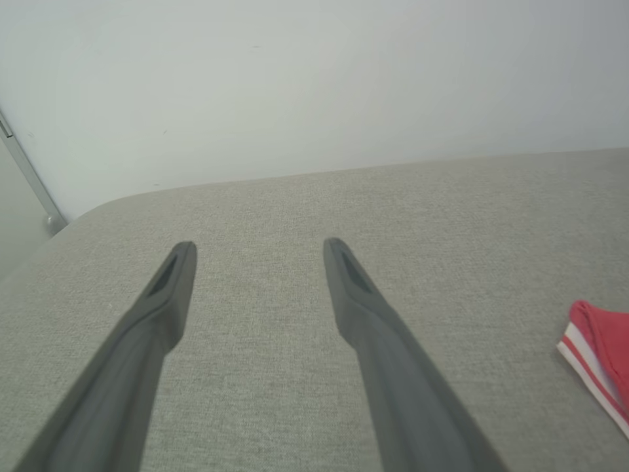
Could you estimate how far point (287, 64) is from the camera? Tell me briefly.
Roughly 20.9 in from the viewpoint.
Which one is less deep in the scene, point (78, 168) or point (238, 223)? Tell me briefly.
Point (238, 223) is closest.
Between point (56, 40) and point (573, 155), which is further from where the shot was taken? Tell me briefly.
Farther: point (56, 40)
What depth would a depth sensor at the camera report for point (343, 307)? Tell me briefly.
About 3.4 in from the camera.
